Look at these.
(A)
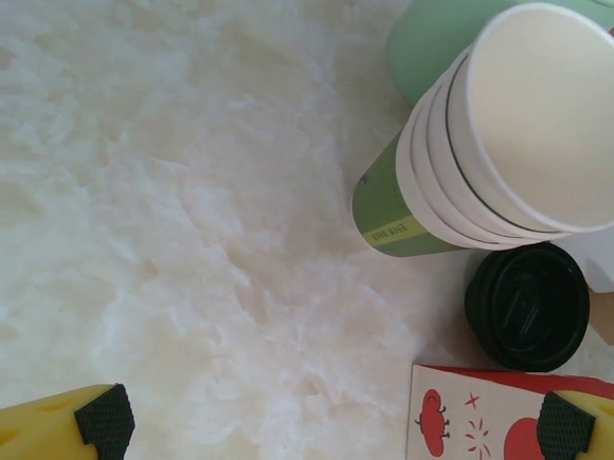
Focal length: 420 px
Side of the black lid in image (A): right.
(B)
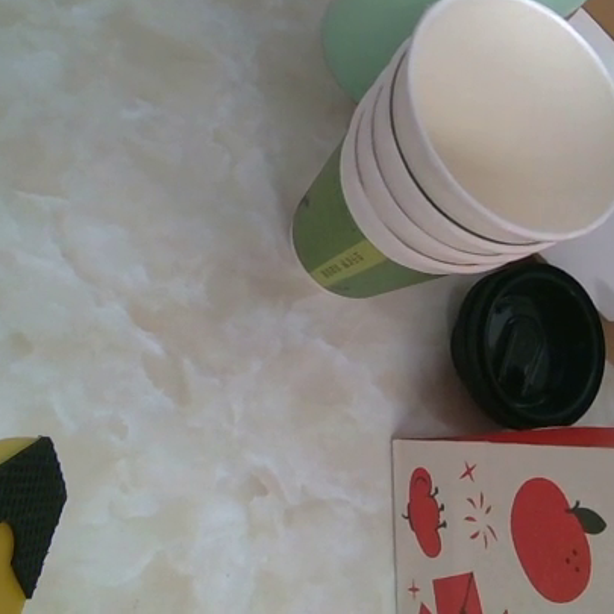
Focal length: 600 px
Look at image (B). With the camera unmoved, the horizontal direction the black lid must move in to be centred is left.
